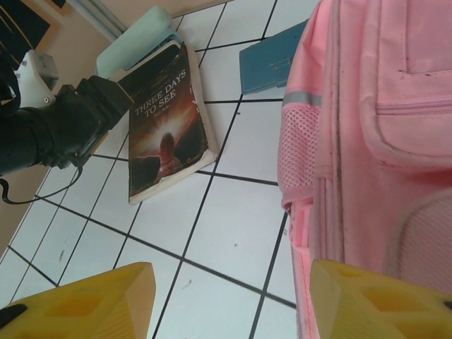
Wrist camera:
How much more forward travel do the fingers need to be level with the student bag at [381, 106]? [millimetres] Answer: 97 millimetres.
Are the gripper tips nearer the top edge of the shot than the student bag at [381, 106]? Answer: No.
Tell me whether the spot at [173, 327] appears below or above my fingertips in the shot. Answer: Below.
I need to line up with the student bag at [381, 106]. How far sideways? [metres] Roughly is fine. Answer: Right by 0.09 metres.
